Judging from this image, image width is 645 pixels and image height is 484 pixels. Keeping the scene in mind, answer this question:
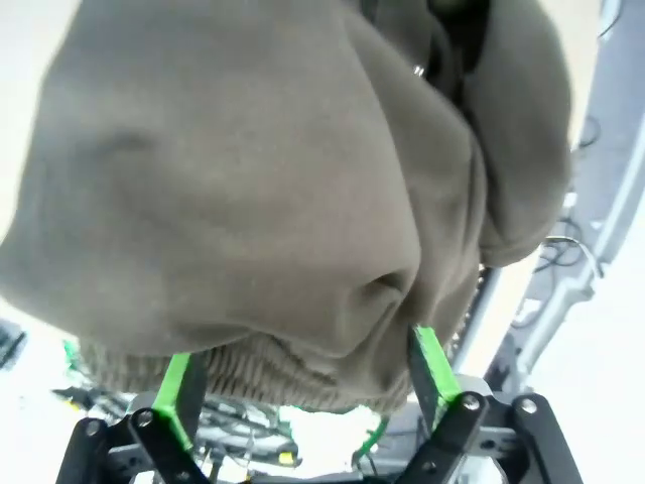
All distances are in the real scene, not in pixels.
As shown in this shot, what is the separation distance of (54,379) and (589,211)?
6.410 ft

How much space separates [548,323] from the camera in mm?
1528

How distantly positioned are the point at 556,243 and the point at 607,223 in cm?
26.4

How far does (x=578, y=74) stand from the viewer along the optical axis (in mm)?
240

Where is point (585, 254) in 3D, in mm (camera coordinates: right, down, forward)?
(1150, 18, 1314)

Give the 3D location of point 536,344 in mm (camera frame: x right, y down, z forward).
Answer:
(1094, 478, 1605)

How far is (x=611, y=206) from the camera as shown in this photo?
1180 millimetres

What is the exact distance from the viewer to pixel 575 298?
4.527ft

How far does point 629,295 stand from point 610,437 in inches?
22.34

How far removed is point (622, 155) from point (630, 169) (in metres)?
0.077

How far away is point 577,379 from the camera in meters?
1.259

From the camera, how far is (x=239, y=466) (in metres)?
0.958

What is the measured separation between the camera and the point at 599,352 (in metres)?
1.167

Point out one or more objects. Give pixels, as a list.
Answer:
- brown garment (263,171)

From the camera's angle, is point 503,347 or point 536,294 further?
point 503,347

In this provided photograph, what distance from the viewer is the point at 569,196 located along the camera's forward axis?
1.206 meters

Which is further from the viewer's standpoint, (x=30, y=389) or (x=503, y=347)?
(x=503, y=347)

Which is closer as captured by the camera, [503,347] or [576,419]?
[576,419]
